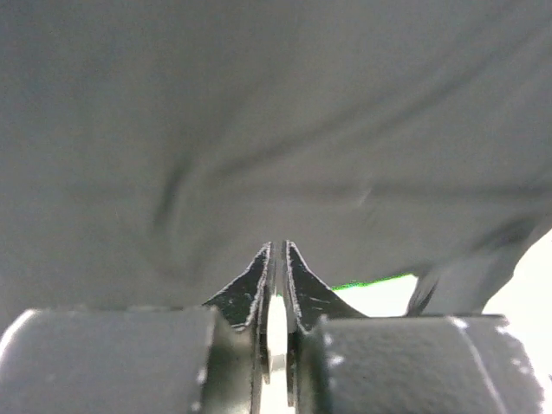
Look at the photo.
(1) distance from camera to the spot at (198, 190)?
Solution: The camera sees the spot at (198, 190) at a depth of 0.260m.
(2) Please report the distance between the lens and the spot at (483, 66).
Solution: The spot at (483, 66) lies at roughly 0.294m from the camera.
(3) Please tell me the depth of the spot at (298, 159) as seen from the camera.
Solution: The camera's distance to the spot at (298, 159) comes out to 0.278m.
(4) How far is the spot at (146, 117) from where the picture was taken?
Solution: The image puts the spot at (146, 117) at a depth of 0.222m.
(5) The spot at (414, 241) — depth?
Solution: Judging by eye, the spot at (414, 241) is 0.384m from the camera.
